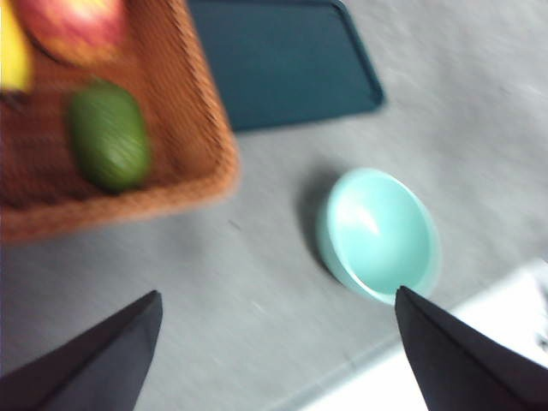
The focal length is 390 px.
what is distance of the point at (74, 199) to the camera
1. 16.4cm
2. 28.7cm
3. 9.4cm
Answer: 2. 28.7cm
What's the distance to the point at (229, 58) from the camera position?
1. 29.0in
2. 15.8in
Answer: 2. 15.8in
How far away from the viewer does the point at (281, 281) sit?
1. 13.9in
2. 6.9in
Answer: 1. 13.9in
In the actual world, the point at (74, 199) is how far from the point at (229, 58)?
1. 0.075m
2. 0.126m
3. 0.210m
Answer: 3. 0.210m
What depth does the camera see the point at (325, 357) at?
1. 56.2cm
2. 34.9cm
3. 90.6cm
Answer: 2. 34.9cm
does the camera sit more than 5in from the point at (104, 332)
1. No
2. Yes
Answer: 1. No
